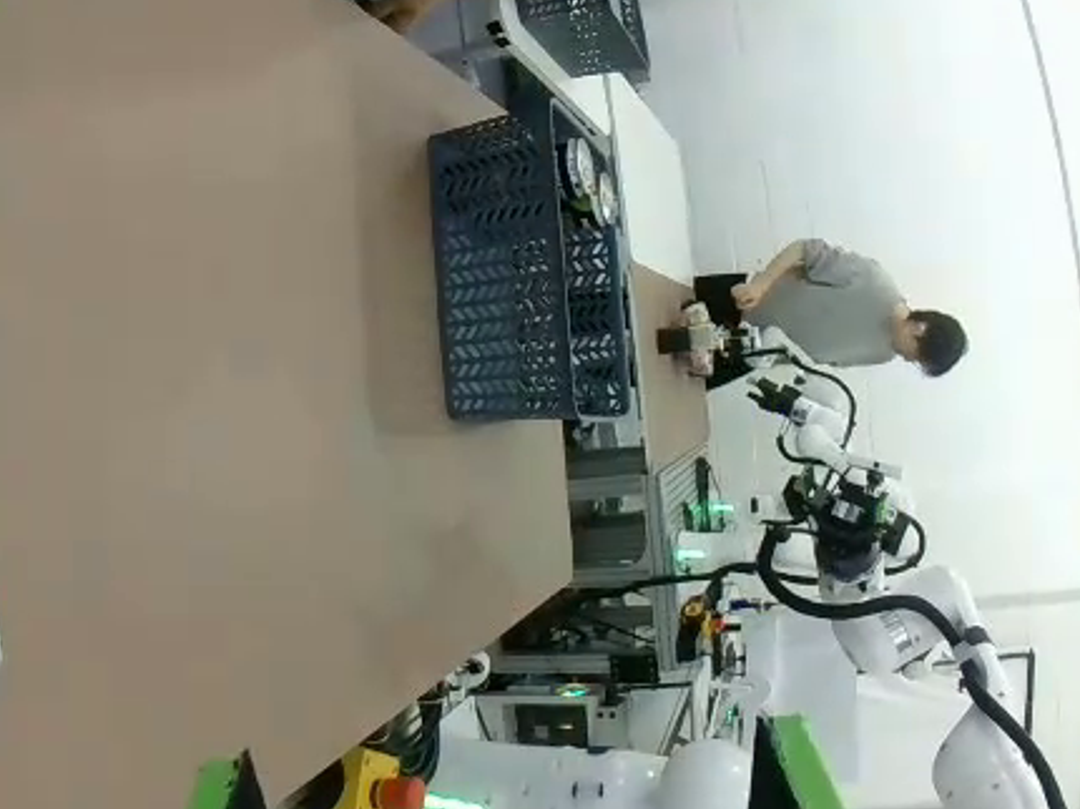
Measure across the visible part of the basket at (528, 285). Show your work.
Real span: about 27.4 cm
Edges: (522, 123), (538, 419)
Apparent span = sqrt((538 - 522)^2 + (419 - 123)^2) = 296 px
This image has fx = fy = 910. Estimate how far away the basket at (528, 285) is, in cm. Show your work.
Depth = focal length * real span / apparent span = 910 * 27.4 / 296 = 84.2 cm
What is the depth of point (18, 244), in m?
0.39
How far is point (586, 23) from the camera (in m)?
1.26
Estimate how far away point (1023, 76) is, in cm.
338.6
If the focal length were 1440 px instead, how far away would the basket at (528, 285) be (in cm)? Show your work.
Depth = focal length * real span / apparent span = 1440 * 27.4 / 296 = 133.3 cm
